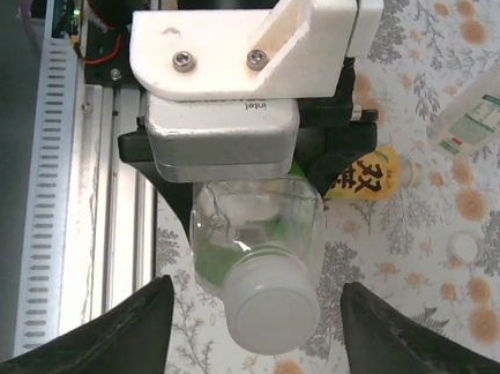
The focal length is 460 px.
Q: A sideways reach starts at the amber bottle at [372, 174] and ends at the pale cap at [271, 318]. Which image direction is that, right or left?
A: left
Q: Suppose a radar at the camera lens pinged once. Would the echo off the amber bottle at [372, 174] arrive after the echo off the pale cap at [271, 318]?
A: yes
Q: If the camera had to face the amber bottle at [372, 174] squarely, which way would it rotate, left or right?
A: right
Q: If a depth map placed the pale cap at [271, 318] at the distance where the amber bottle at [372, 174] really is, would the mapped distance for the pale cap at [271, 318] be too low or too high?
A: too high
